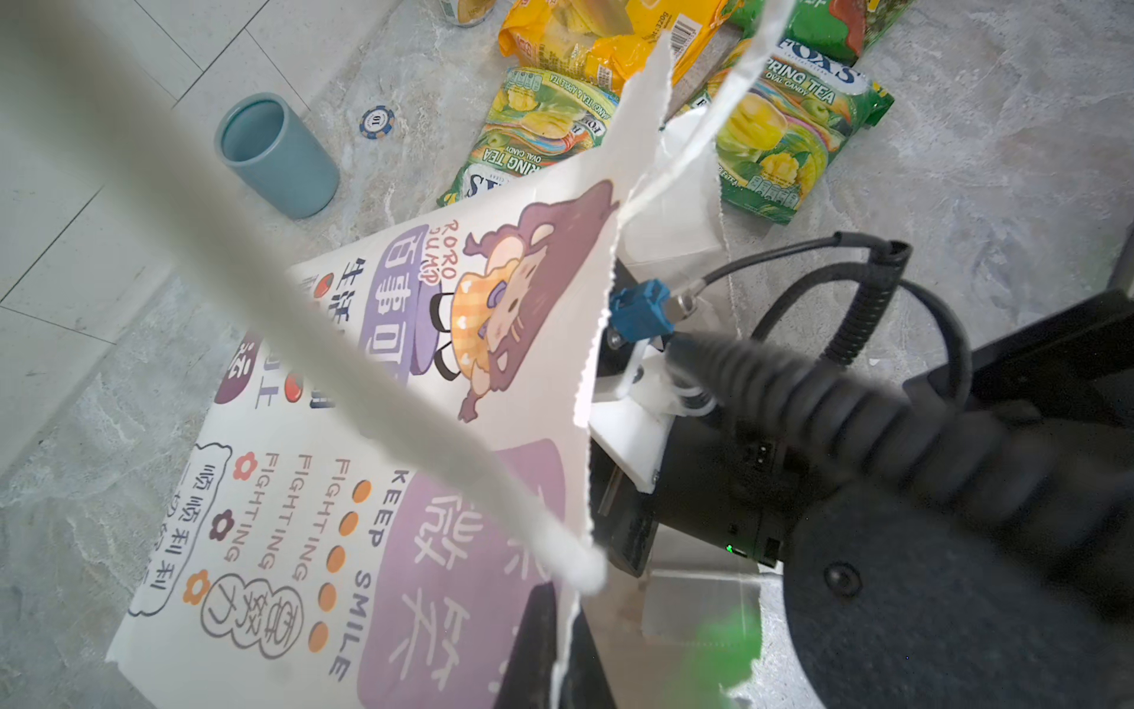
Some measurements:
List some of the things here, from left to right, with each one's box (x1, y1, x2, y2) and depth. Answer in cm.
- blue cup: [214, 93, 339, 219]; 39.1 cm
- blue poker chip: [360, 106, 395, 139]; 43.3 cm
- yellow snack bag: [498, 0, 738, 95]; 35.5 cm
- green candy bag: [682, 37, 894, 224]; 32.0 cm

